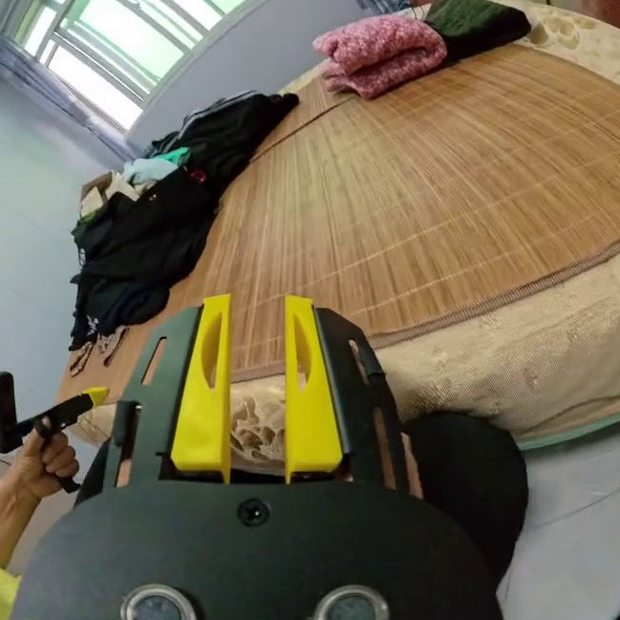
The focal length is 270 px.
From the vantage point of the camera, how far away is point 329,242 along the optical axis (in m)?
0.404

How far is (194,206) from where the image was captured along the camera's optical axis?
718mm

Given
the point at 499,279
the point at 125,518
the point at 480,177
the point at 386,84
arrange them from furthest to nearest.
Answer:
the point at 386,84 > the point at 480,177 > the point at 499,279 > the point at 125,518

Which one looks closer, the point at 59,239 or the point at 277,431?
the point at 277,431

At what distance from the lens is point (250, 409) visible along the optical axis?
0.325 metres

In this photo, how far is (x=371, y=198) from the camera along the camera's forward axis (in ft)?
1.306

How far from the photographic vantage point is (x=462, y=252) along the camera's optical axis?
0.266 meters

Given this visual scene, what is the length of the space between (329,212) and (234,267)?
223 mm

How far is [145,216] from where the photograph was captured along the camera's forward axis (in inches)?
26.83

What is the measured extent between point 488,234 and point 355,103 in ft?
2.072

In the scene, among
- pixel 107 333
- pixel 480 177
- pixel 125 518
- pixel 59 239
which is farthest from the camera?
pixel 59 239

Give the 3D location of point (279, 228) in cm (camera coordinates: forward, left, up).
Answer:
(51.2, 5.8, 16.1)

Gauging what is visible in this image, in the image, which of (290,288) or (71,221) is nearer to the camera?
(290,288)

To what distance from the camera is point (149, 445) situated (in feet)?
0.182

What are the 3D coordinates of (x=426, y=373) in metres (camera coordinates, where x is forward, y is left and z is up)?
(0.234, -0.109, -0.057)

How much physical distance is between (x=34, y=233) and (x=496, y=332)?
8.553ft

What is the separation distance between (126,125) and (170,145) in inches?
81.51

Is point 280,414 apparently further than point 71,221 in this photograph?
No

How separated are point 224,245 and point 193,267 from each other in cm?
12.0

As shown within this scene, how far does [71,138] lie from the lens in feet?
5.223

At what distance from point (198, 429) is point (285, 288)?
0.352m

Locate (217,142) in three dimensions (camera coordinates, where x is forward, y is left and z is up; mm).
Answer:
(827, 316, 617)

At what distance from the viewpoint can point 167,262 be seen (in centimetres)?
66.0
